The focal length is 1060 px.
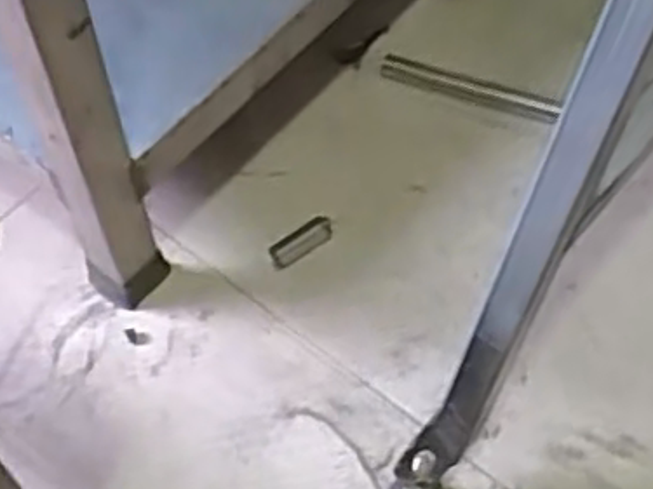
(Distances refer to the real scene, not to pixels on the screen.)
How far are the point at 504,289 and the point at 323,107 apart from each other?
372mm

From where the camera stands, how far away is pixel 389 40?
92.1 centimetres

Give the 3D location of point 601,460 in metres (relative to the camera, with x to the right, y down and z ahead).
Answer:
(0.187, 0.147, 0.722)

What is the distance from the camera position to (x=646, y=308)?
2.576 ft

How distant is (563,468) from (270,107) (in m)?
0.372

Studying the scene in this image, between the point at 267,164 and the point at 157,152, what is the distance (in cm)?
16.1

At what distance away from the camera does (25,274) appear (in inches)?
32.70

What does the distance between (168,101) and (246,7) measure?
10.0 centimetres

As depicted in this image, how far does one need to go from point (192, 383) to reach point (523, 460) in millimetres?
241

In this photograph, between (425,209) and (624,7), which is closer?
(624,7)

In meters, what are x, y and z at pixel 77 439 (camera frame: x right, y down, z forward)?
(-0.178, 0.139, 0.750)

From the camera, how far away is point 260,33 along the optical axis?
0.749 m

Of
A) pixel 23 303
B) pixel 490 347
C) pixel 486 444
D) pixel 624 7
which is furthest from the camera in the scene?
pixel 23 303

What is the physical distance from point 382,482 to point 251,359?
0.442 ft

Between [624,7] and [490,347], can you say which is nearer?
[624,7]

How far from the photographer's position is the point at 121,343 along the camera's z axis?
78.8cm

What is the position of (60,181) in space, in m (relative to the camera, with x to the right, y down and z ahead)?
(-0.176, -0.041, 0.693)

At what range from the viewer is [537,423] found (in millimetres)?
737

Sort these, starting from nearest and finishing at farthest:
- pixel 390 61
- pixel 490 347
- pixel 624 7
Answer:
pixel 624 7 → pixel 490 347 → pixel 390 61

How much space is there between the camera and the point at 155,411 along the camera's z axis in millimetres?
761

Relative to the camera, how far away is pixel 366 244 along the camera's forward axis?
0.820 m

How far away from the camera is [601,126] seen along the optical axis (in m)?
0.491

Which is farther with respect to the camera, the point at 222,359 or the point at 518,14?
the point at 518,14
